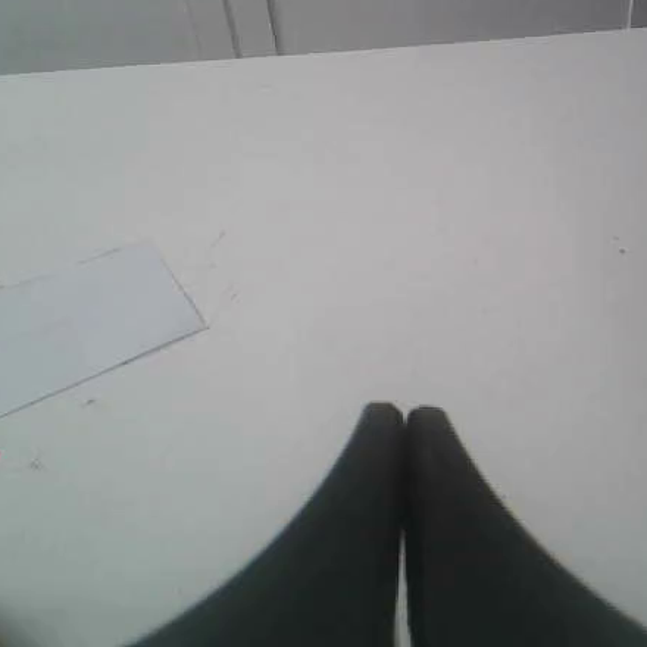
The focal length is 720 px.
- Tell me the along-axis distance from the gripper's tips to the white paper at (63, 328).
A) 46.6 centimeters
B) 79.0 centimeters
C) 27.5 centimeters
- C
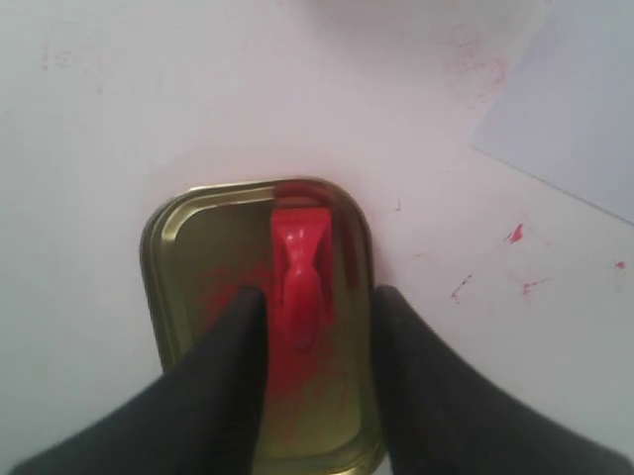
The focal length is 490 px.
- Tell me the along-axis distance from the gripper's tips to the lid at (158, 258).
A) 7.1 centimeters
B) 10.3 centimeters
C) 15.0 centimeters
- A
